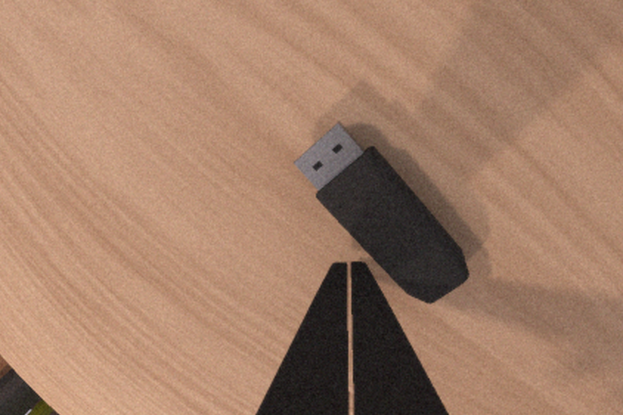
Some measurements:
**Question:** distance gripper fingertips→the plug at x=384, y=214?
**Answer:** roughly 2.0 centimetres

